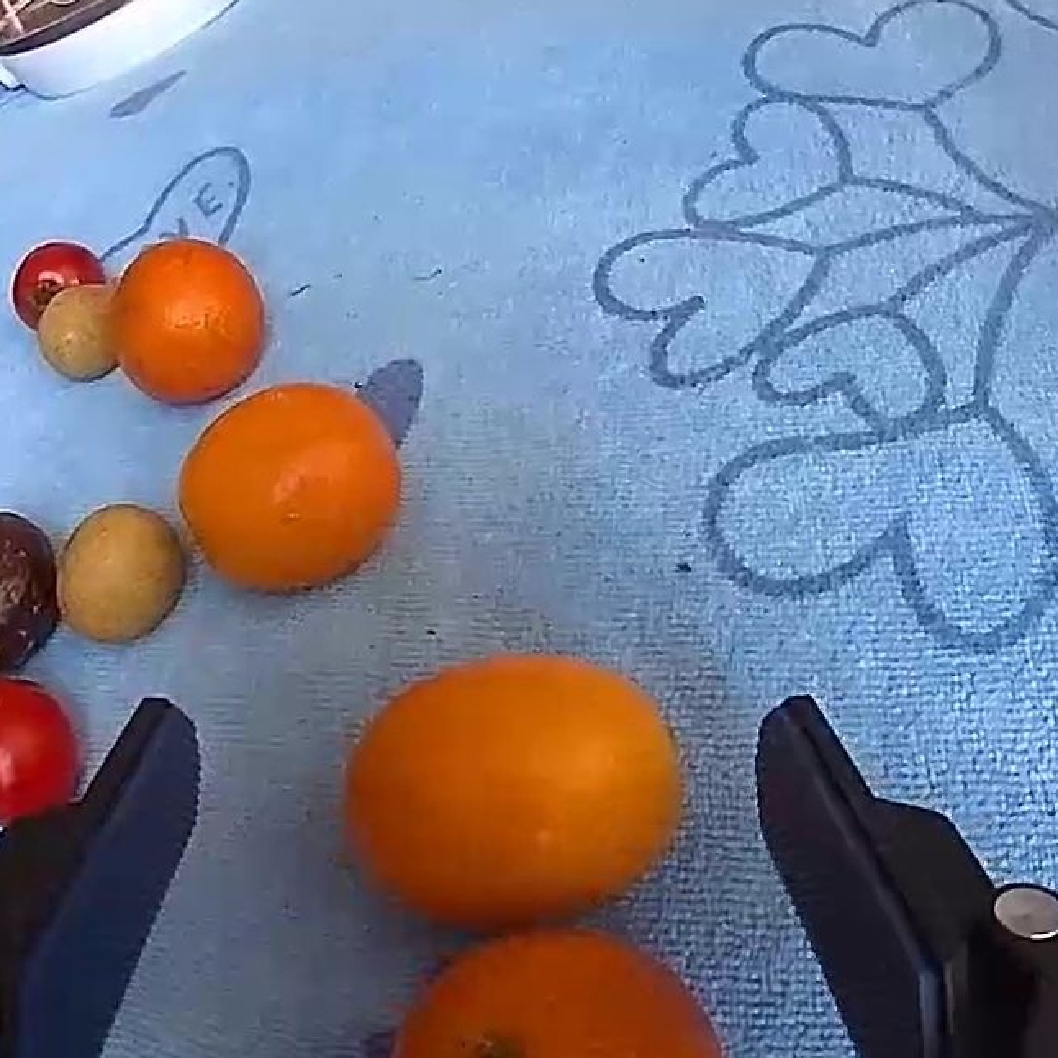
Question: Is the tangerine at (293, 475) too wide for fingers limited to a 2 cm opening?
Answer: yes

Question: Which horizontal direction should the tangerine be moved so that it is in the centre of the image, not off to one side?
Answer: right

